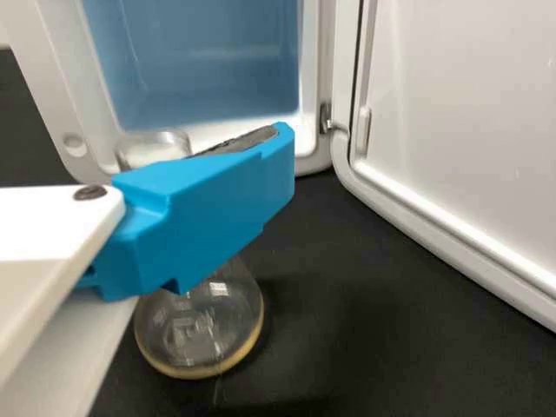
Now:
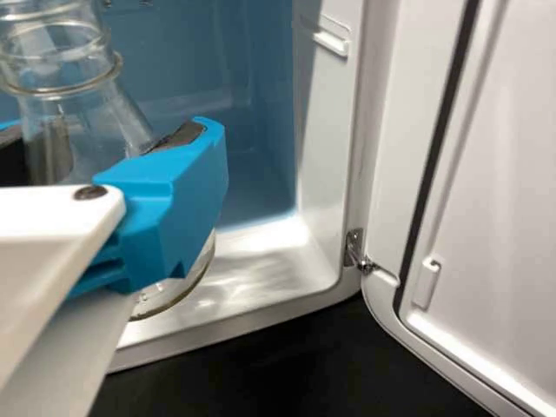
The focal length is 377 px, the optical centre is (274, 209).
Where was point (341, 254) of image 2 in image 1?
[317, 124]
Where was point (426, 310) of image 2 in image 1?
[366, 155]
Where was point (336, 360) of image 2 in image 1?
[306, 200]
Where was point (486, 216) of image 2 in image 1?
[389, 63]
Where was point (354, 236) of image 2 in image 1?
[327, 111]
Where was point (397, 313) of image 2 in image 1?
[349, 162]
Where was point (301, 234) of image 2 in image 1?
[299, 126]
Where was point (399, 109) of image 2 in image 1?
out of view
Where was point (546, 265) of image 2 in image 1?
[417, 88]
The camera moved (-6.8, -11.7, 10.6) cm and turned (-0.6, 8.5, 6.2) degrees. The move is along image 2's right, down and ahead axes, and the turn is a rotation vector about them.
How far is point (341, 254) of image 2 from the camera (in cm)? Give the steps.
Same point in image 1: (317, 124)
Lens distortion: small
With the camera's turn undone = (317, 124) rotated by (0.6, -8.5, -6.2) degrees = (251, 119)
Shift in y = 119 - 254 = -135 px
Pixels from centre = 119 - 209 = -90 px
Depth = (focal length · move down - pixels from centre · move ahead) / shift = (377 · (-11.7) - (-90) · 10.6) / (-135) = (-4410.9 - (-954)) / (-135) = -3456.9 / (-135) = 25.6 cm
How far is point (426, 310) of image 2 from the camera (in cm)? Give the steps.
Same point in image 1: (366, 155)
Lens distortion: small
With the camera's turn undone = (366, 155) rotated by (0.6, -8.5, -6.2) degrees = (302, 146)
Shift in y = 146 - 310 = -164 px
Pixels from centre = 146 - 209 = -63 px
Depth = (focal length · move down - pixels from centre · move ahead) / shift = (377 · (-11.7) - (-63) · 10.6) / (-164) = (-4410.9 - (-667.8)) / (-164) = -3743.1 / (-164) = 22.8 cm
